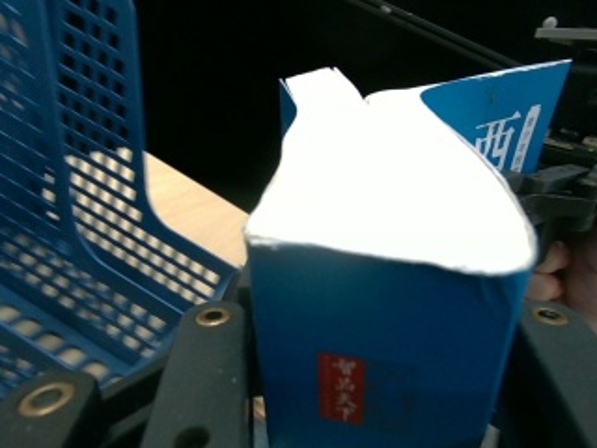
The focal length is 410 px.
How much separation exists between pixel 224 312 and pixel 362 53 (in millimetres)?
1118

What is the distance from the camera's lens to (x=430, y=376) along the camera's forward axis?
6.5cm

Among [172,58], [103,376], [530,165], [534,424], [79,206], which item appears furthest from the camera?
[172,58]

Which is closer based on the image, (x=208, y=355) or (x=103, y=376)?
(x=208, y=355)

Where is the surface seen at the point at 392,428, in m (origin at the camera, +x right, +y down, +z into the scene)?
(0.017, 0.037, 0.072)

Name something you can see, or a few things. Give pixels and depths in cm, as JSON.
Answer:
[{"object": "book", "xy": [381, 308], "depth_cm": 6.1}]

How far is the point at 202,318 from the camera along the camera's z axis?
0.083 m

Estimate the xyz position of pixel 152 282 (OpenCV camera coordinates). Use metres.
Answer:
(-0.145, 0.058, 0.409)

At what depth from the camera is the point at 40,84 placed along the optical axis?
289mm

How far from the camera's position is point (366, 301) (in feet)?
0.200

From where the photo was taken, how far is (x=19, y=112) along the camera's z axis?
30.7cm

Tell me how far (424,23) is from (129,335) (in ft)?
3.277

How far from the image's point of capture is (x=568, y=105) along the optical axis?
0.218 metres

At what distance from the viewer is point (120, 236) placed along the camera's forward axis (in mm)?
421

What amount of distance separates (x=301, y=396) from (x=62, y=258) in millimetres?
332

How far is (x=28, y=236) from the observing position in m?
0.348

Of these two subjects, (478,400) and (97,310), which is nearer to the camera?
(478,400)

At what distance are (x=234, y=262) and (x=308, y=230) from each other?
49.5 cm
